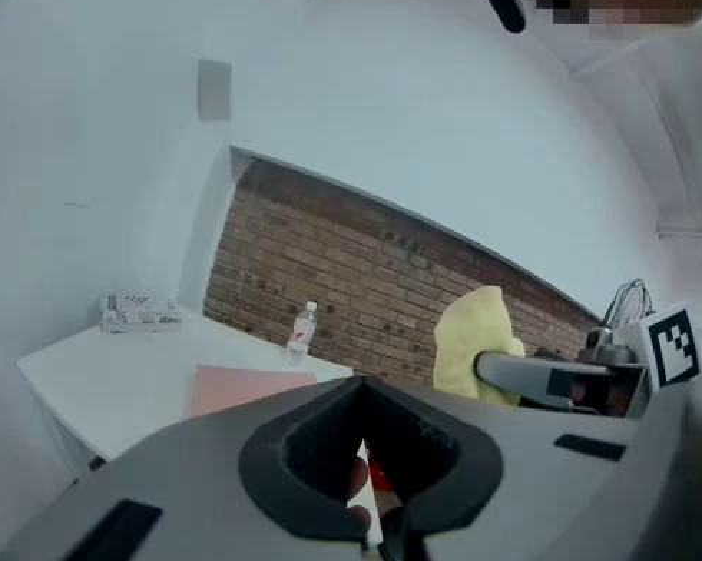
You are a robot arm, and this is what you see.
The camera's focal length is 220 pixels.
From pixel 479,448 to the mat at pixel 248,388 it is 52.5 cm.
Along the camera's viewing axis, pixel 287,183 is 89.6 cm out.
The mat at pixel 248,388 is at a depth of 44.9 cm.
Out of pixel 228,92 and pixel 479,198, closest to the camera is pixel 228,92.
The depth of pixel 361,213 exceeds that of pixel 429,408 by 86.8 cm.
